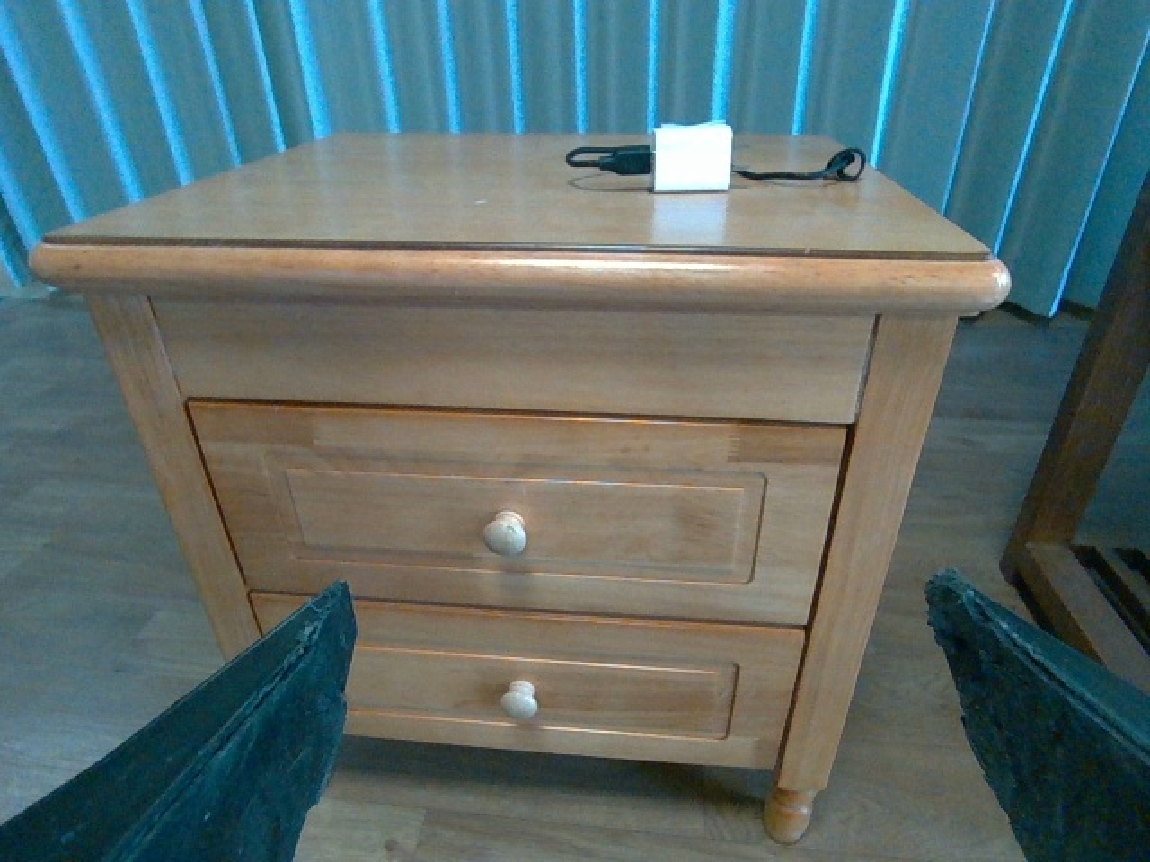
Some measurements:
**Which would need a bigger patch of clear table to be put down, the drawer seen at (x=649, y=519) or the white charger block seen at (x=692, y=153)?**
the drawer

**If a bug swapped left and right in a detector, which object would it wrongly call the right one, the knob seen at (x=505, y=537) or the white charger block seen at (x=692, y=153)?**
the knob

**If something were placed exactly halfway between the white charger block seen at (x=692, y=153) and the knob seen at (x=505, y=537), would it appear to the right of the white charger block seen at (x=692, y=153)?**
no

